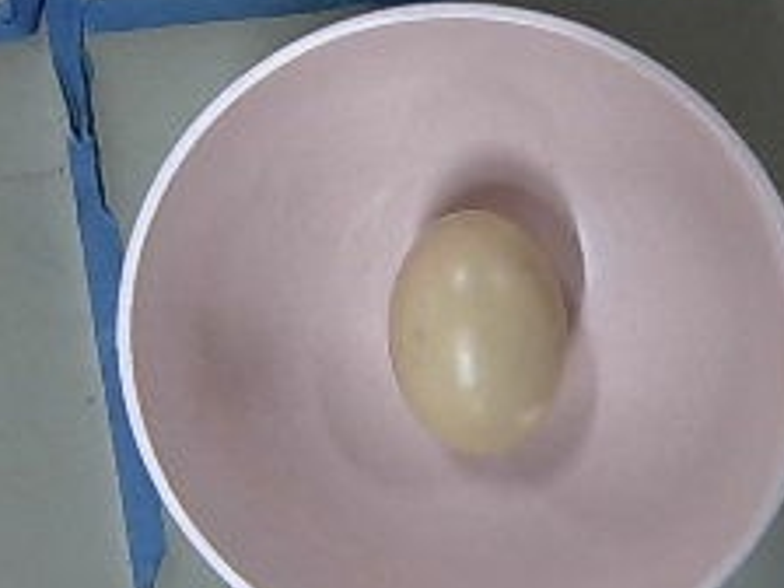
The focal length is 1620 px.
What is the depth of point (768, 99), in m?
0.408
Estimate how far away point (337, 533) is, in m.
0.383
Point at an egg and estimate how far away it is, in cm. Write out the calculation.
Location: (481, 316)
Edges: (479, 211), (479, 453)
Size in pixels = 453 − 211 = 242 px
Physical size ≈ 5.7 cm
Distance = focal length × physical size ÷ size in pixels = 1620 × 5.7 ÷ 242 = 38.2 cm
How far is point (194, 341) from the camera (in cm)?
37.0
